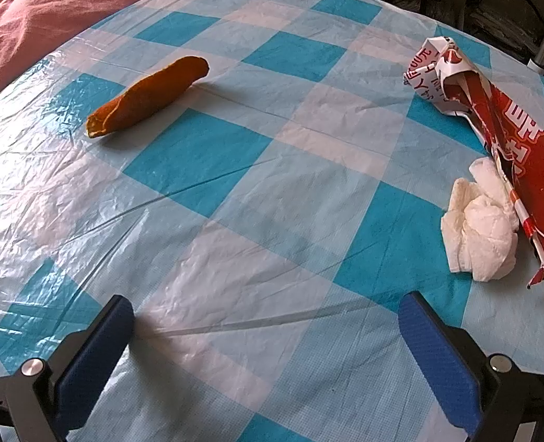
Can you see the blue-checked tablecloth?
yes

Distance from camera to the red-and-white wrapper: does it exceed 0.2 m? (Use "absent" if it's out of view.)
no

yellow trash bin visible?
no

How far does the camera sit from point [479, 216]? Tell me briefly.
I'd estimate 0.112 m.

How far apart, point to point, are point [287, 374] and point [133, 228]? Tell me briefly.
~0.084 m

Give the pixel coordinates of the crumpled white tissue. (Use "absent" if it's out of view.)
[482, 227]

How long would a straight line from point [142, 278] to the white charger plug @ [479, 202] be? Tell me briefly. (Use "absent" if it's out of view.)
absent

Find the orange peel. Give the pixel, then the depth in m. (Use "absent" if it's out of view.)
[148, 96], 0.154 m

